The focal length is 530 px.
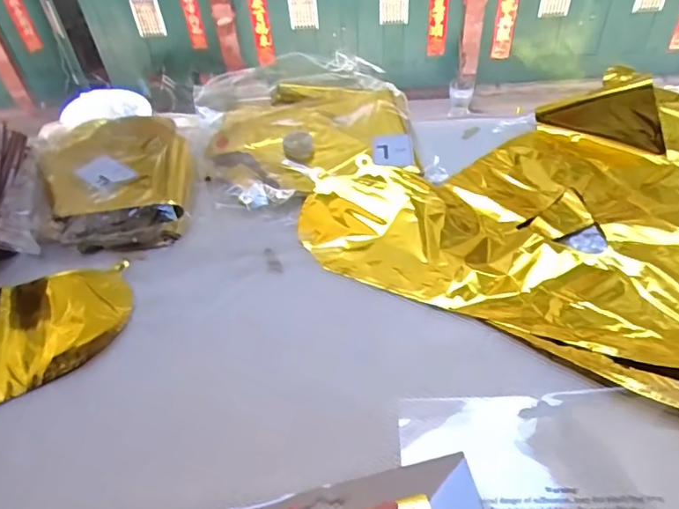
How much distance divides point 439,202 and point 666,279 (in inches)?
7.85

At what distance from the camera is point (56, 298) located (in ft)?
1.536

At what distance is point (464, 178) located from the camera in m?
0.533

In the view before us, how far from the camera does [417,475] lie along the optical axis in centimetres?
34.1

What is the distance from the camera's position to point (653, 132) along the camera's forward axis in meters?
0.521

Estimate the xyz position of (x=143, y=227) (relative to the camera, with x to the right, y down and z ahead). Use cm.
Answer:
(-18.3, -2.5, 49.7)

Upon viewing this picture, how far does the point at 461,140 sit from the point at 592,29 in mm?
325

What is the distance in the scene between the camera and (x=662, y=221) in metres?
0.470

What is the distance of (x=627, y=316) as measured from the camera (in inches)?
16.32

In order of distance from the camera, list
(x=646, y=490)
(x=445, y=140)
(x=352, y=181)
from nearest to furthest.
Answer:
(x=646, y=490) < (x=352, y=181) < (x=445, y=140)

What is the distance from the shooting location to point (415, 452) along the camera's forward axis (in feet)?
1.152

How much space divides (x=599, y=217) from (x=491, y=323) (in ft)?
0.507

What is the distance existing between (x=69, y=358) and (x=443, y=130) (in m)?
0.446

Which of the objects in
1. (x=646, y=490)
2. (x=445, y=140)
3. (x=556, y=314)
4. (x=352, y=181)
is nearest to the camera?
(x=646, y=490)

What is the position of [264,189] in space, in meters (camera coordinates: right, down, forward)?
(-0.074, -0.064, 0.528)

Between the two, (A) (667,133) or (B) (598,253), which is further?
(A) (667,133)

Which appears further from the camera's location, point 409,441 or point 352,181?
point 352,181

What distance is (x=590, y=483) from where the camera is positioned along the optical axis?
334mm

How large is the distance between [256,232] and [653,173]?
0.383m

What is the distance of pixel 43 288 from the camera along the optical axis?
480mm

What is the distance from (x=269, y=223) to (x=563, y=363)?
278 mm

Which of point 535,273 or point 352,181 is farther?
point 352,181

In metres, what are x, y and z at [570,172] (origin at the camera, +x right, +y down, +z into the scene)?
(0.225, -0.080, 0.518)
